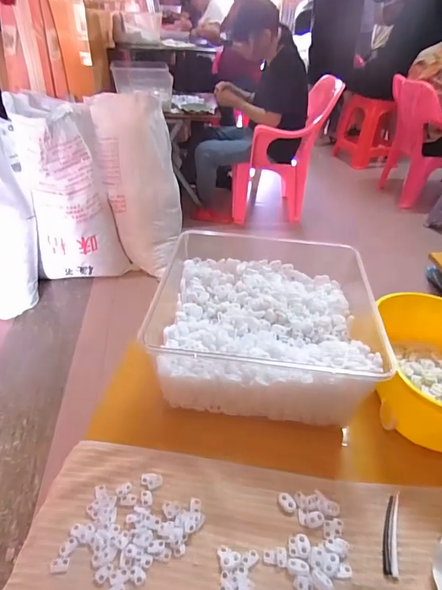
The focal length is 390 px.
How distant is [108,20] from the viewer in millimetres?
2168

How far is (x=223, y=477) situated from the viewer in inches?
18.47

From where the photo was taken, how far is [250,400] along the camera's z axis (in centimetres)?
50.2

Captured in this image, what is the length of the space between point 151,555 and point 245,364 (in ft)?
0.75

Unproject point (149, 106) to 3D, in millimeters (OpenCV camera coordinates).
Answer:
(-263, -694, 1440)

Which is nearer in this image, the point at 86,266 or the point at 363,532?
the point at 363,532

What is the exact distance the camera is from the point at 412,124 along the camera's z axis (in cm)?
226.9

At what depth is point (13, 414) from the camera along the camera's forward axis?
1.10 metres

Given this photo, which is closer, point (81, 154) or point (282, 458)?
point (282, 458)

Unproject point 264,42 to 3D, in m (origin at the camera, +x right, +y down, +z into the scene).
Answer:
(0.202, -1.161, 1.805)

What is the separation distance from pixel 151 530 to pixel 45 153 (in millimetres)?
1263

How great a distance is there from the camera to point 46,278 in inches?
62.78

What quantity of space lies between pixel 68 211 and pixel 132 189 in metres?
0.26

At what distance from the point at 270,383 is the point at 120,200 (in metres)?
1.28

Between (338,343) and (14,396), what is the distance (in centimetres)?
100.5

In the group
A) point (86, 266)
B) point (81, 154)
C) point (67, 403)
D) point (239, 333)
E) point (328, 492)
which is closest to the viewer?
point (328, 492)

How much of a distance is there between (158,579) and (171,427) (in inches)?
8.77

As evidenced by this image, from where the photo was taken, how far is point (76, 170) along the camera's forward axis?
140.4 cm

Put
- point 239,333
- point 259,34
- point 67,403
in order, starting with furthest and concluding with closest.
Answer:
point 259,34, point 67,403, point 239,333

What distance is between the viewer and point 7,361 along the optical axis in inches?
49.55

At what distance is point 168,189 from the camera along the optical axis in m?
1.65

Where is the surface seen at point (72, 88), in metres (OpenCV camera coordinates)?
(-0.685, -0.953, 1.805)

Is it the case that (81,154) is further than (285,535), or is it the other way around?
(81,154)
